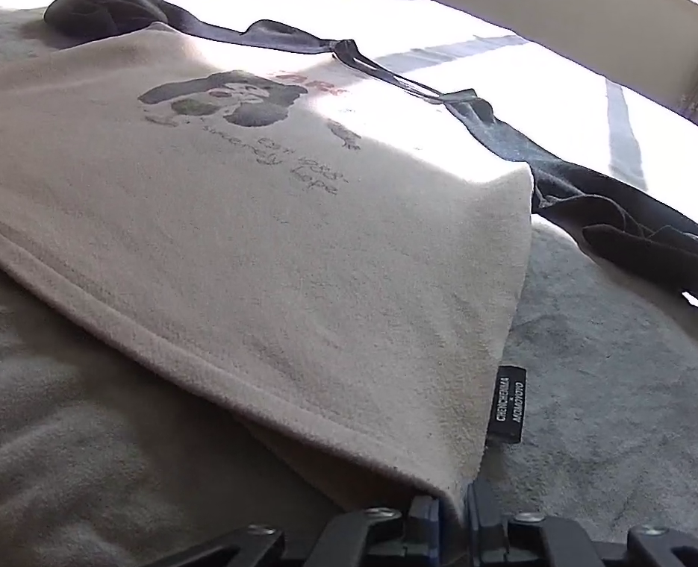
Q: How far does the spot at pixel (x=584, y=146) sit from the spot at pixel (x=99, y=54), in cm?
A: ~50.6 centimeters
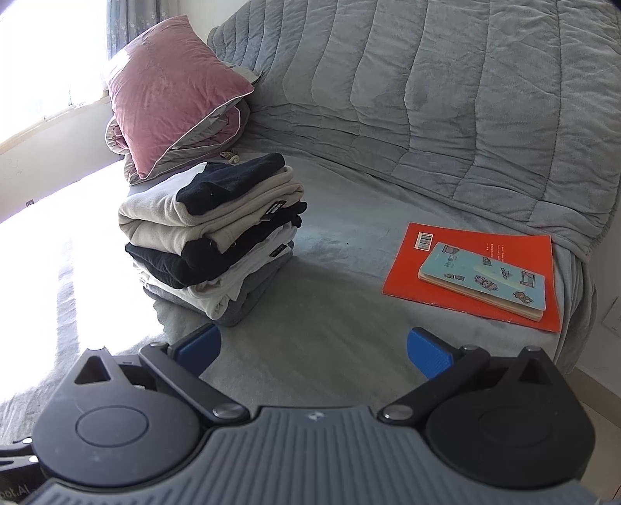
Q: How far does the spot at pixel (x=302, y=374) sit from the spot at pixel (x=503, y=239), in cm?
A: ~33.5 centimeters
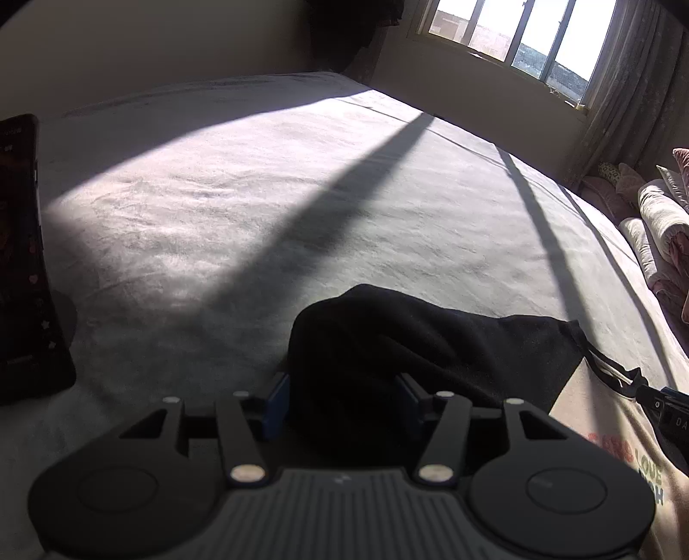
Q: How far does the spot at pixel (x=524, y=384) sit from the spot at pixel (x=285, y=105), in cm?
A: ~76.3 centimeters
